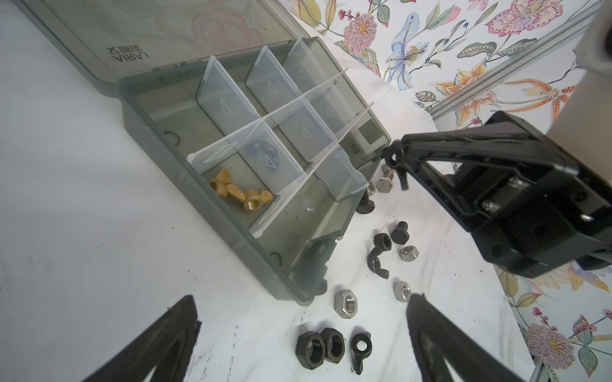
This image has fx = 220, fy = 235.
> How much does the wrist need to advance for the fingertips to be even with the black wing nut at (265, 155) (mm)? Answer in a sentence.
The gripper's remaining advance to be level with the black wing nut at (265, 155) is 137 mm.
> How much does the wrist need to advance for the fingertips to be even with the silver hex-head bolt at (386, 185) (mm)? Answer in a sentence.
The gripper's remaining advance to be level with the silver hex-head bolt at (386, 185) is 264 mm.
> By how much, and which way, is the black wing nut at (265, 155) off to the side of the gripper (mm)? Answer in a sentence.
Measured left/right from the fingertips, the black wing nut at (265, 155) sits 35 mm left.
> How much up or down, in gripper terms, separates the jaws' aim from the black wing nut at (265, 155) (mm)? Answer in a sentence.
The vertical component of the black wing nut at (265, 155)'s offset from the gripper axis, in the wrist image, is 18 mm up.
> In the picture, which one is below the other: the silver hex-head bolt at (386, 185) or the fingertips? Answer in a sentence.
In the picture, the fingertips are below the silver hex-head bolt at (386, 185).
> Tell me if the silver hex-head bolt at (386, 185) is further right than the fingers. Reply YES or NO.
YES
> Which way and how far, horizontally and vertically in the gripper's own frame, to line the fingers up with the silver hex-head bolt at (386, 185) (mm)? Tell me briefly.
The gripper should go 145 mm right and 76 mm down.
